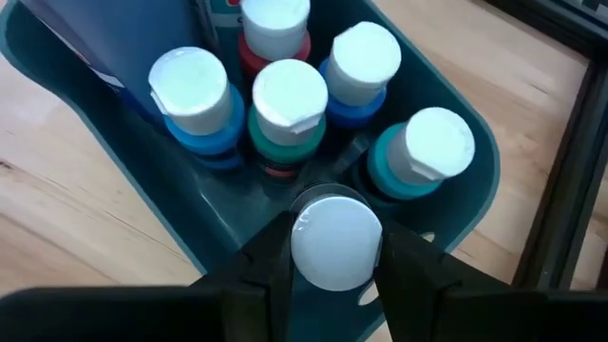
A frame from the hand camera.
Along the viewing direction, how far away is the point at x=189, y=226? I need it in centimetres. Number only.
16.2
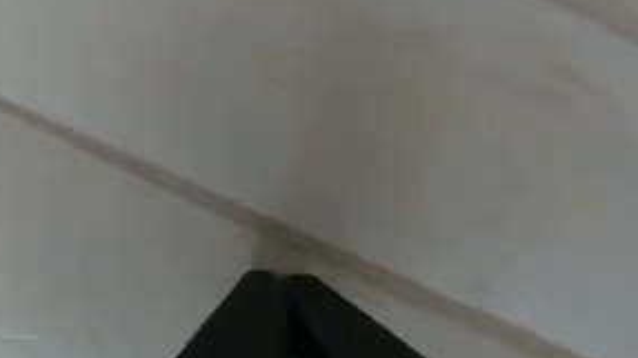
Along the viewing direction, how far away is the point at x=321, y=143? I need it in centimetres. Number only.
9.8
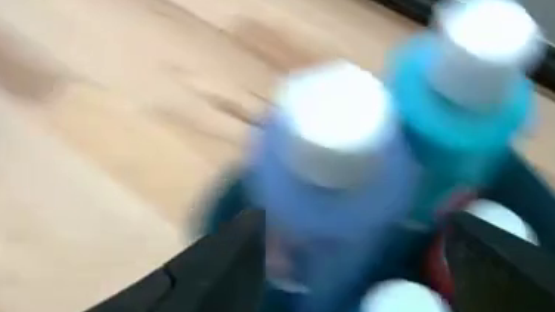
Along the viewing direction, how far away is the point at x=33, y=43? I need it in centimetres. Number only.
35.2
